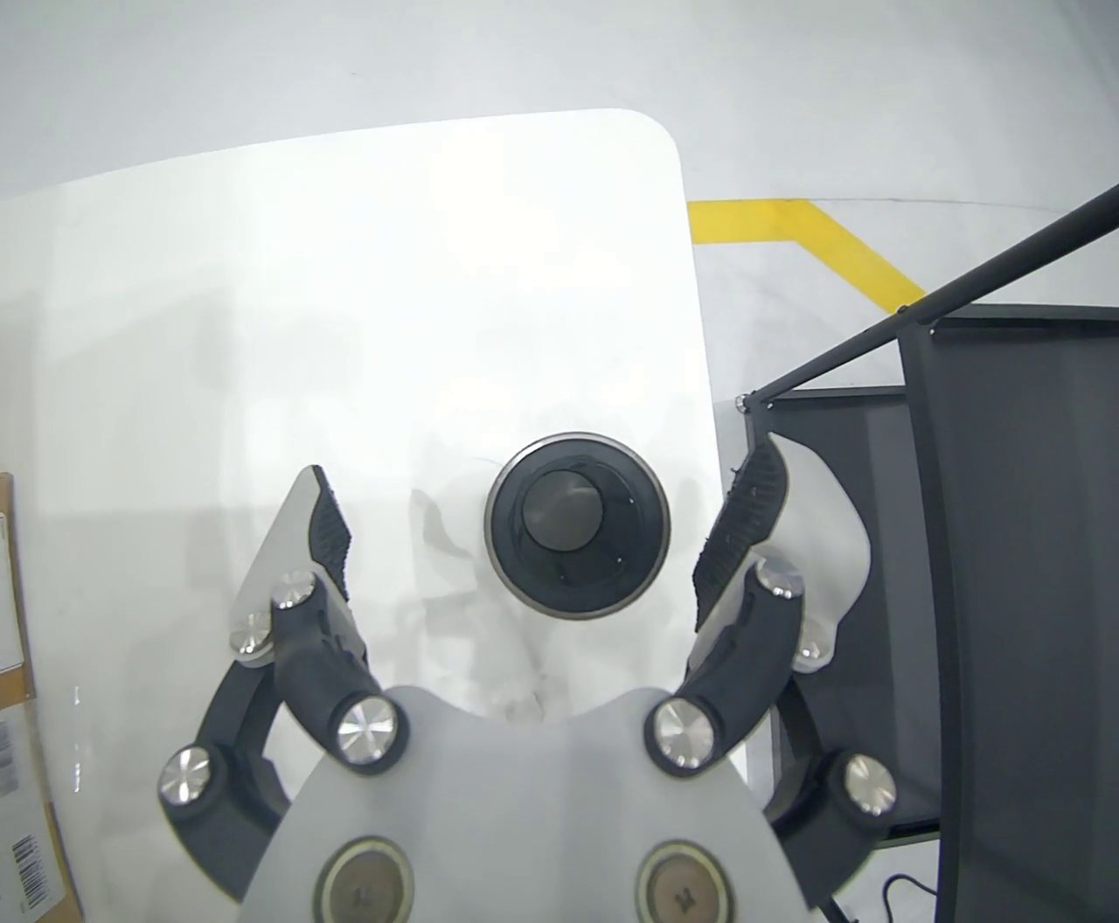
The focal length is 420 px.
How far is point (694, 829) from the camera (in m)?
0.050
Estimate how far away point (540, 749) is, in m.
0.058
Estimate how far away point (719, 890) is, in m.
0.044
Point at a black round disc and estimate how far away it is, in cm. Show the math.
Location: (577, 538)
Opposite edges: (576, 433), (576, 618)
Size in pixels = 618 - 433 = 185 px
True size ≈ 4.8 cm
Distance = focal length × true size / size in pixels = 420 × 4.8 / 185 = 10.9 cm
